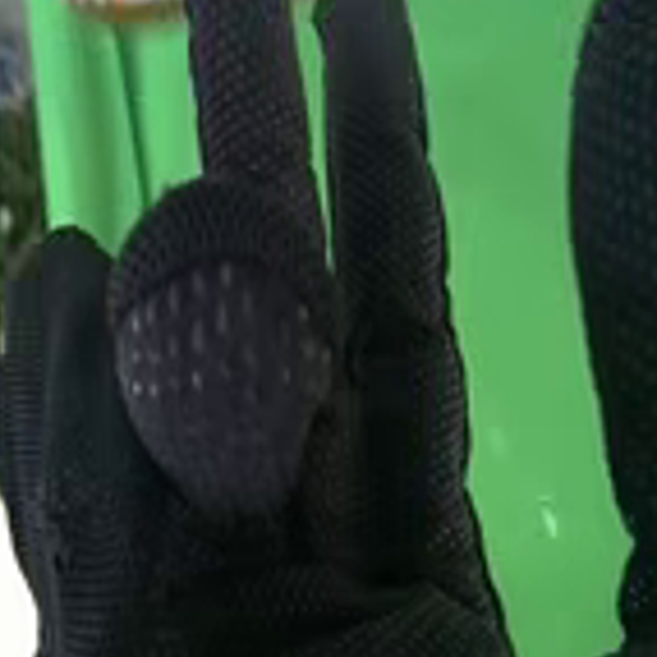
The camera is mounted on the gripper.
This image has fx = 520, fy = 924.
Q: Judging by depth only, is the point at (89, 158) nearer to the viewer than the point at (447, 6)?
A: No.
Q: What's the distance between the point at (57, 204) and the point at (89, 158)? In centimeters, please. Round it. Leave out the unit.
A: 11
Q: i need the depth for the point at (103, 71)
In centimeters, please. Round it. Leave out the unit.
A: 126
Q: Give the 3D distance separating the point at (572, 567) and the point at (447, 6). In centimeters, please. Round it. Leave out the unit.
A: 72
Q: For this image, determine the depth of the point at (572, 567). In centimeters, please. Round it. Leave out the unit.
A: 118
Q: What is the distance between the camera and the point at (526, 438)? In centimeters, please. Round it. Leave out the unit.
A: 118
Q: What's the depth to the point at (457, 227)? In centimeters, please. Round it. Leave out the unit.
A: 115
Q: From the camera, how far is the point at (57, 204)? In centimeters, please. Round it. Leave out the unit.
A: 126
